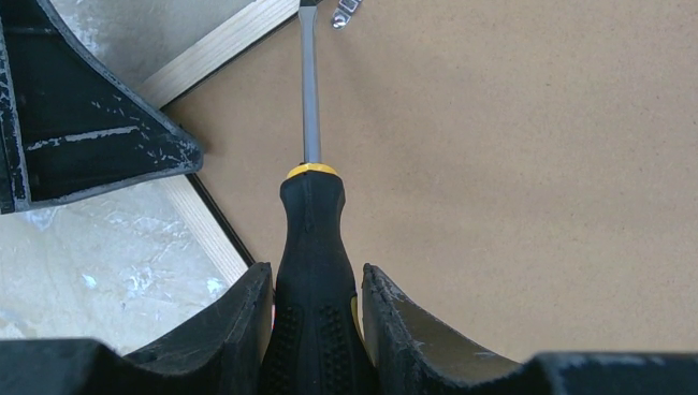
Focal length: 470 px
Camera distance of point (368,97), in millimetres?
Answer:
About 225mm.
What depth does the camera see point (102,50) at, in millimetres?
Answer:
About 237mm.
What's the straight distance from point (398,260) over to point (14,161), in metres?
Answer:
About 0.172m.
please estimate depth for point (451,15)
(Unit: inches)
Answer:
About 8.5in.
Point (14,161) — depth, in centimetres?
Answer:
About 15.0cm.
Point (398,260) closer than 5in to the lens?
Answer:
Nope.
